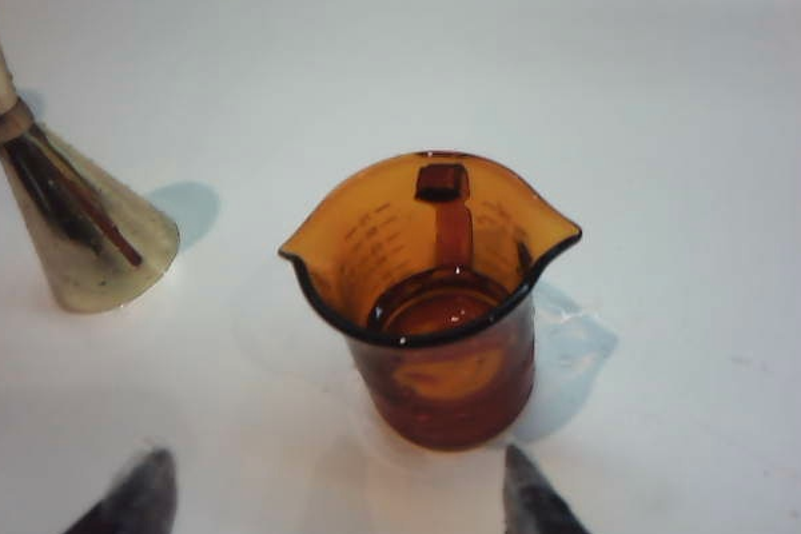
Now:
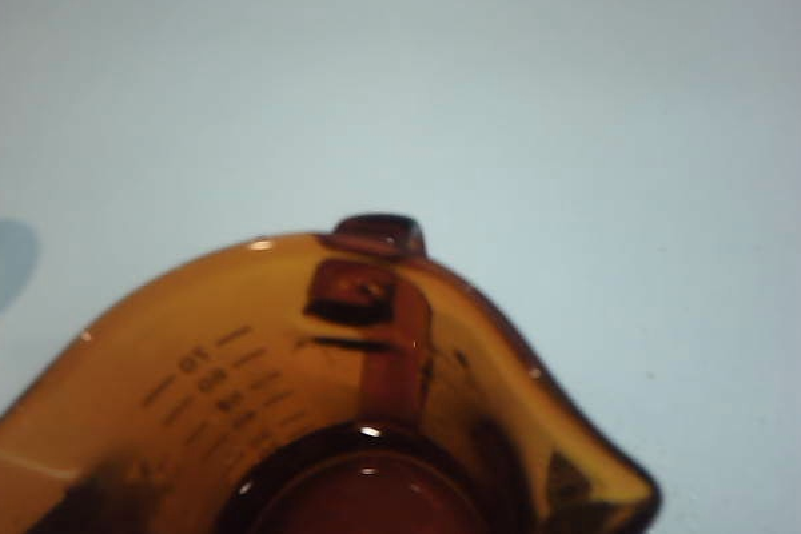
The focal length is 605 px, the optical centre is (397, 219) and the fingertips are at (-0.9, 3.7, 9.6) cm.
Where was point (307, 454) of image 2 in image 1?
[408, 291]
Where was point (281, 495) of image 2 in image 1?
[395, 315]
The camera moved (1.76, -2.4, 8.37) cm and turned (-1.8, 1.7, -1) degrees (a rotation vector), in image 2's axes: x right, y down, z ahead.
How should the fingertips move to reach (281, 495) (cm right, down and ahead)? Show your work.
In image 1: (395, 315)
Lens distortion: small
Corrected for the turn = (395, 315) rotated by (1.8, -1.7, 1) degrees = (376, 295)
Disparity in y = 295 − 495 = -200 px
Pixels from centre = 295 − 219 = 76 px
Depth = (focal length × move down − pixels from centre × move ahead) / disparity = (605 × (-2.4) − 76 × 8.37) / (-200) = (-1452 − 636.12) / (-200) = -2088.12 / (-200) = 10.4 cm
Right of the camera = (x − centre x) × depth / focal length = (281 − 397) × 10.4 / 605 = -2.0 cm
Down from the camera = (y − centre y) × depth / focal length = (495 − 219) × 10.4 / 605 = 4.7 cm
From the fingertips = (right, down, depth) − fingertips = (-2.0, 4.7, 10.4) − (-0.9, 3.7, 9.6) = (-1.1, 1.0, 0.8) cm
Between the fingers? maybe
